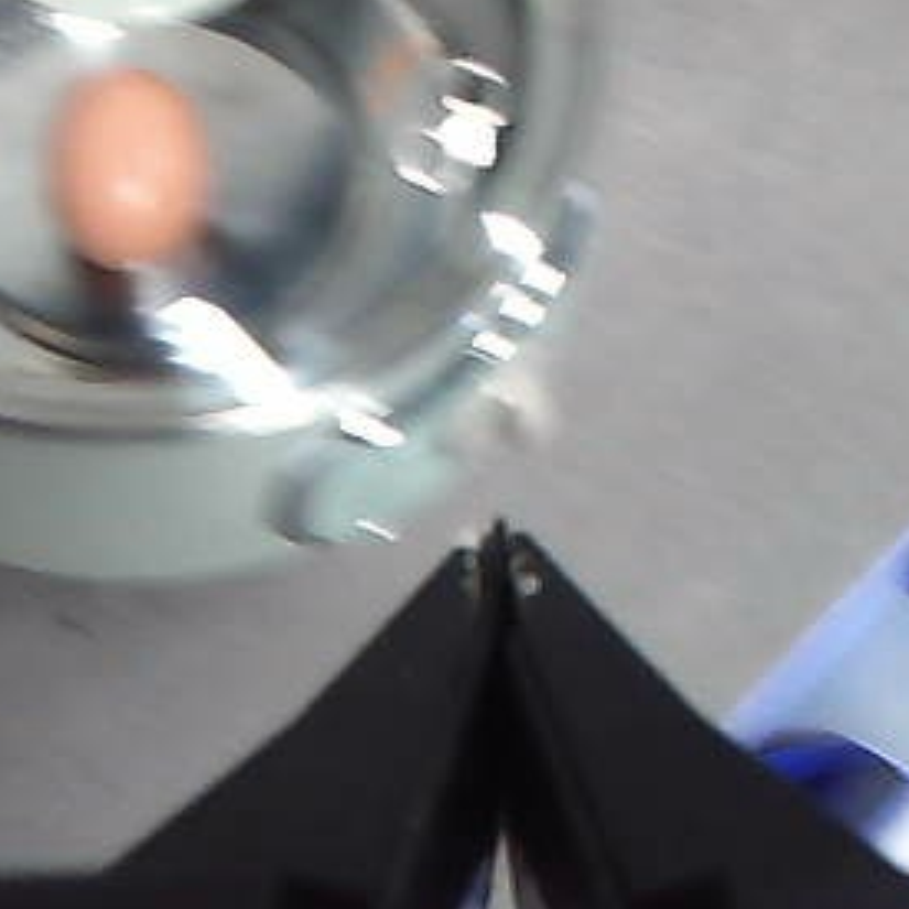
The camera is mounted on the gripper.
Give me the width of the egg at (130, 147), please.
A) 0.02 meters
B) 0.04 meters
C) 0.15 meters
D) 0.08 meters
B
